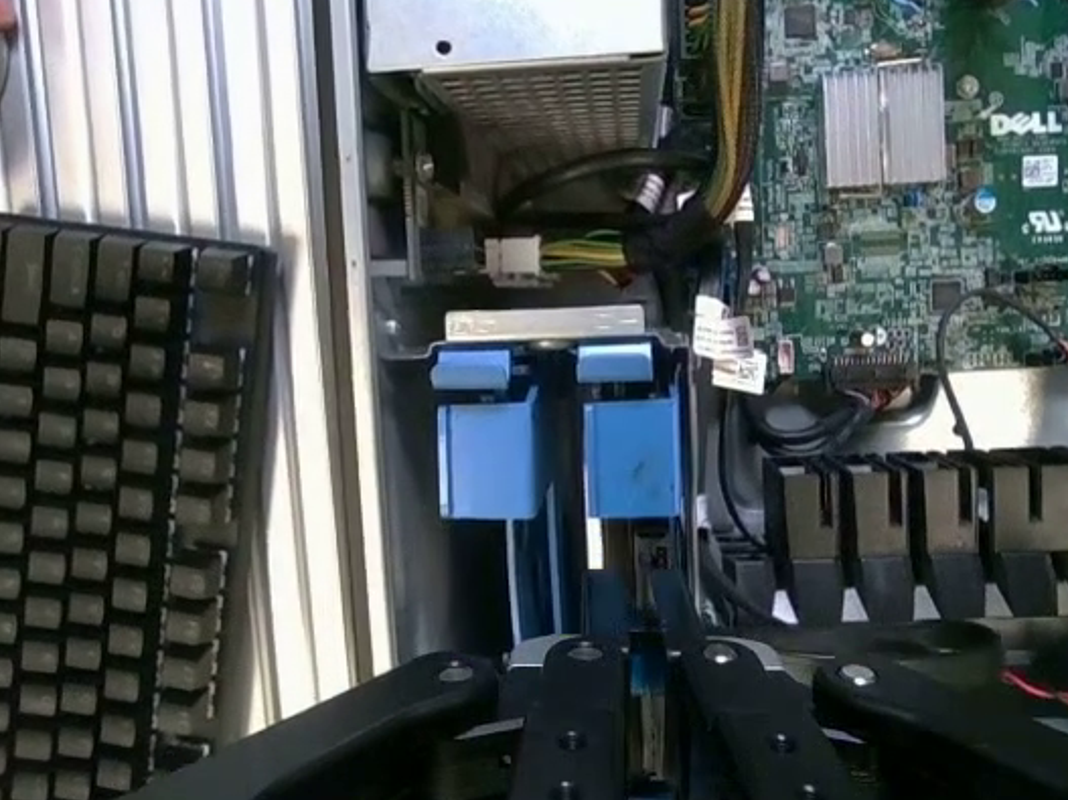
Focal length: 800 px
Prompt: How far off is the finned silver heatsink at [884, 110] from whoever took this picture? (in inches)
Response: The estimated depth of the finned silver heatsink at [884, 110] from the camera is 11.6 inches.

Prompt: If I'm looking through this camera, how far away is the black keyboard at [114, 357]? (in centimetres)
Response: The black keyboard at [114, 357] sits 32.0 centimetres from the camera.

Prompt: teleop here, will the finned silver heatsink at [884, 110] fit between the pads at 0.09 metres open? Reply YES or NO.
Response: YES

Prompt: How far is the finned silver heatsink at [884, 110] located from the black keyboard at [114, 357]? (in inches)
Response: Taking depth into account, the finned silver heatsink at [884, 110] and the black keyboard at [114, 357] are 12.4 inches apart.

